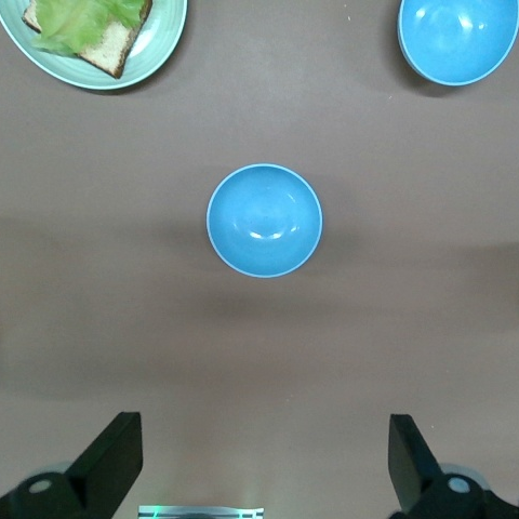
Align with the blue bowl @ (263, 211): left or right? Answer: left
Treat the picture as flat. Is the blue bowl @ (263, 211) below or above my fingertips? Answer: above
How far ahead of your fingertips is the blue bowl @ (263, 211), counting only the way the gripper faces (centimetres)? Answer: about 36.6 cm
